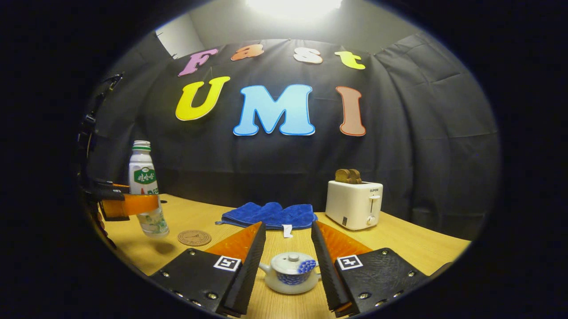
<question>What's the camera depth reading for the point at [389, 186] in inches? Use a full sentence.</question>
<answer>The range from the camera to the point at [389, 186] is 23.2 inches.</answer>
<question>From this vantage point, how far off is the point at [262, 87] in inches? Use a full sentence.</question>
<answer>The point at [262, 87] has a depth from the camera of 25.8 inches.</answer>
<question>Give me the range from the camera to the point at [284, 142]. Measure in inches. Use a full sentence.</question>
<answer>The z-distance from the camera to the point at [284, 142] is 24.9 inches.</answer>
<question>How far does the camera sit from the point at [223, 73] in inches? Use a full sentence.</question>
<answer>The point at [223, 73] appears at a camera distance of 26.2 inches.</answer>
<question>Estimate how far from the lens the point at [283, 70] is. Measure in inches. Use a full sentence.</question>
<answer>The point at [283, 70] has a depth from the camera of 27.1 inches.</answer>
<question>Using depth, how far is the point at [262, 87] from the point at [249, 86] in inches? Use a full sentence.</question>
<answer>The estimated distance from the point at [249, 86] to the point at [262, 87] is 3.2 inches.</answer>
